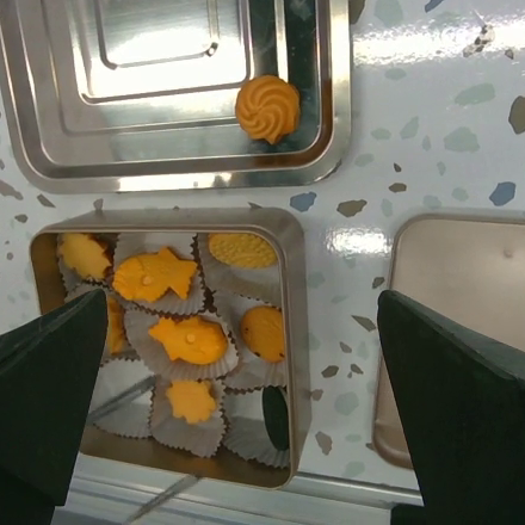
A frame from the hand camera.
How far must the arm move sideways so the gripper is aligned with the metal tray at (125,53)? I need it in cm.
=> My estimate is 8.3 centimetres left.
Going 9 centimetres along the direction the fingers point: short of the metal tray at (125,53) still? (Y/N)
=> Y
